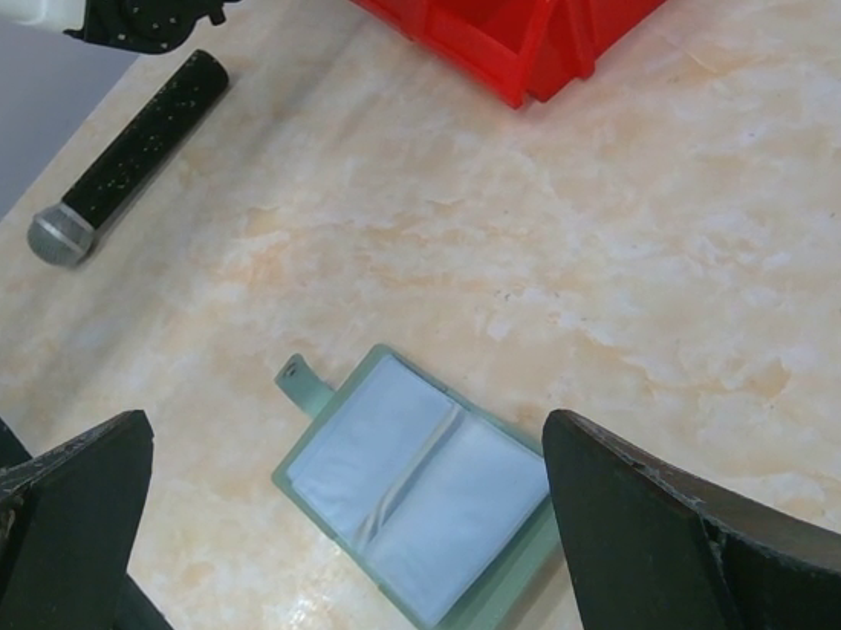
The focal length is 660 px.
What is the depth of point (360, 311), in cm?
42.5
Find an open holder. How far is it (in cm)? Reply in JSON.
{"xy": [418, 503], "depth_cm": 33.4}
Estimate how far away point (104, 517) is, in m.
0.12
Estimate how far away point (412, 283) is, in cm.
41.8
